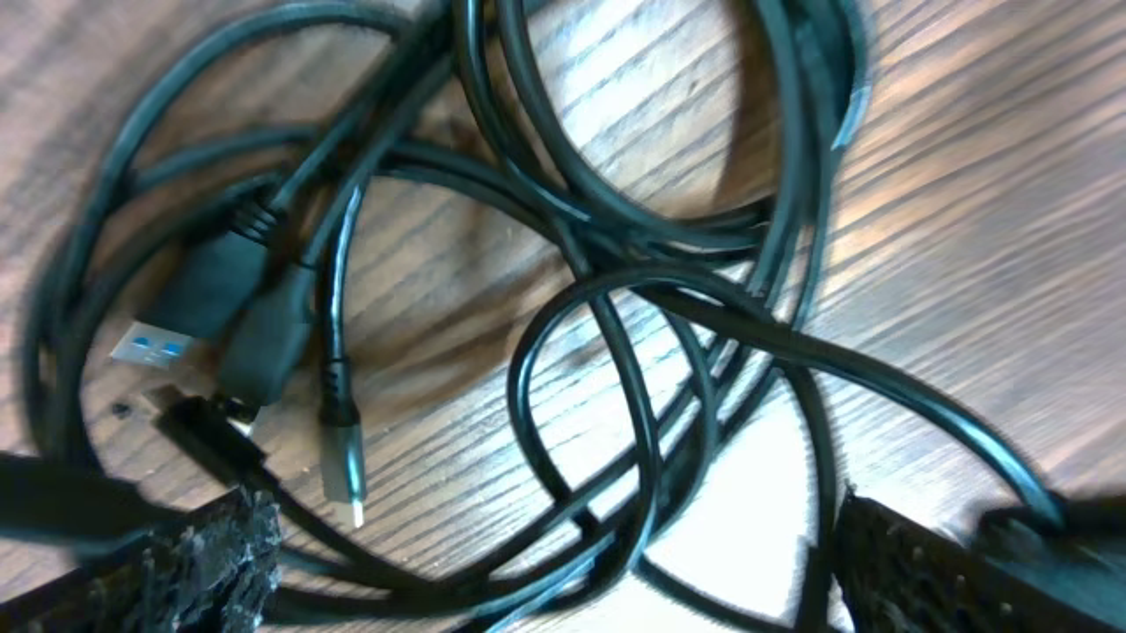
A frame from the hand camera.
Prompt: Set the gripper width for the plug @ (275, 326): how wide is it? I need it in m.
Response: 0.015 m

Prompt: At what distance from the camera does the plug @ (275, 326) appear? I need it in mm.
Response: 128 mm

